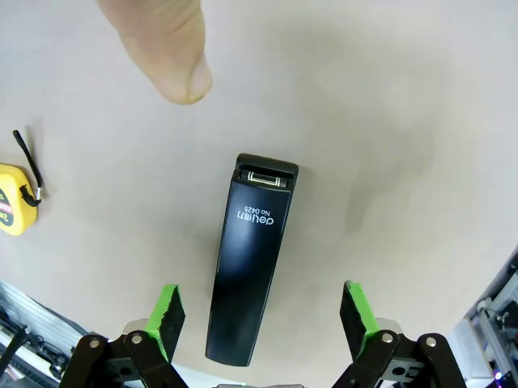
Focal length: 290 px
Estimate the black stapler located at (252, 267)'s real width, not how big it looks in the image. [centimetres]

2.7

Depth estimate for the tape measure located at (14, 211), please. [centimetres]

17.0

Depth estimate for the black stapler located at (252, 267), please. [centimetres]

13.3

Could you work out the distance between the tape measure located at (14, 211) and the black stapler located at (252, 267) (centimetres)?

19.0

